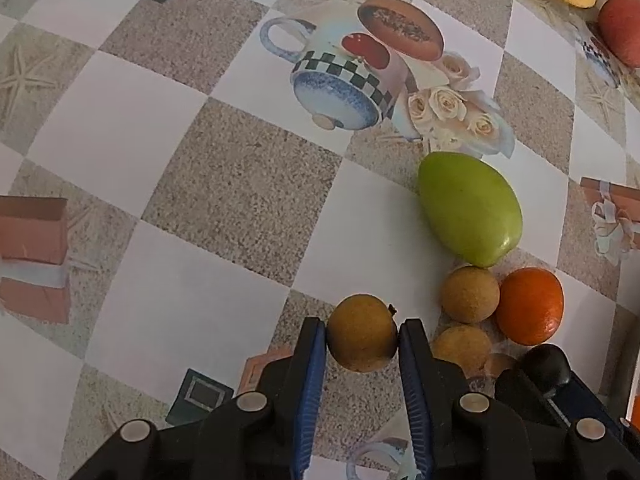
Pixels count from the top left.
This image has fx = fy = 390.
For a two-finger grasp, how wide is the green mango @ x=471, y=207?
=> 3.7 cm.
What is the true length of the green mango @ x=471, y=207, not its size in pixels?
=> 5.2 cm.
